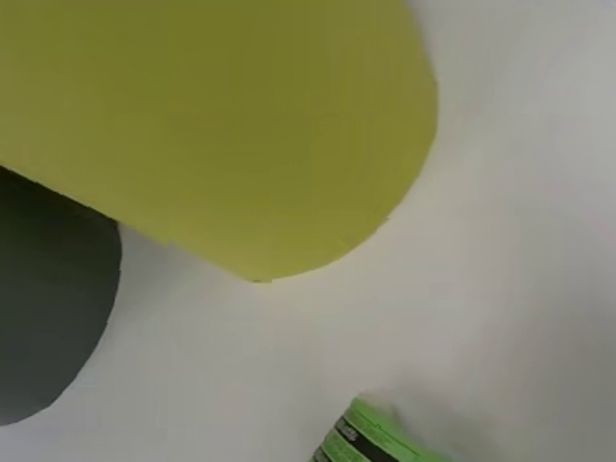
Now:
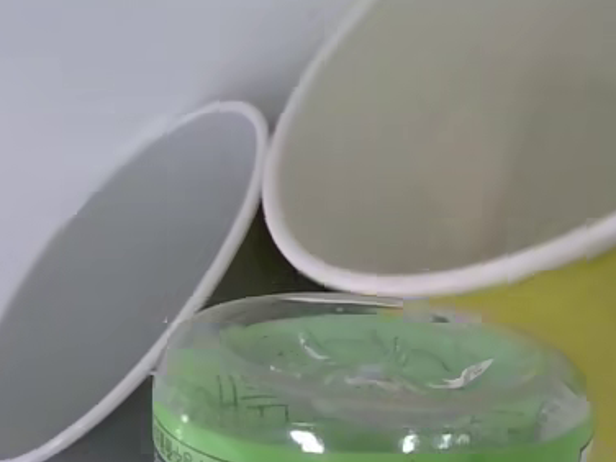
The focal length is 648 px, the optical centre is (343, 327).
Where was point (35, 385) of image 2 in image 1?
out of view
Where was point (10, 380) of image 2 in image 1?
out of view
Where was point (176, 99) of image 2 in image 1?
out of view
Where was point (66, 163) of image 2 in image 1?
out of view
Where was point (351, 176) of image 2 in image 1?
out of view
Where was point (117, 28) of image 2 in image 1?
out of view
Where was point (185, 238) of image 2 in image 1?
out of view
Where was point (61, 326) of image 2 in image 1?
out of view
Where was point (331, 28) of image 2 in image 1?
out of view
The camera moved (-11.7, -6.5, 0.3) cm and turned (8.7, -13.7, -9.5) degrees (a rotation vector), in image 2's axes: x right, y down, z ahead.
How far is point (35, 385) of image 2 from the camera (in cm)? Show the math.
In image 1: out of view, so can't triangulate
Depth: about 34.2 cm
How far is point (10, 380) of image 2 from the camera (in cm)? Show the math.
In image 1: out of view, so can't triangulate
Depth: about 33.7 cm
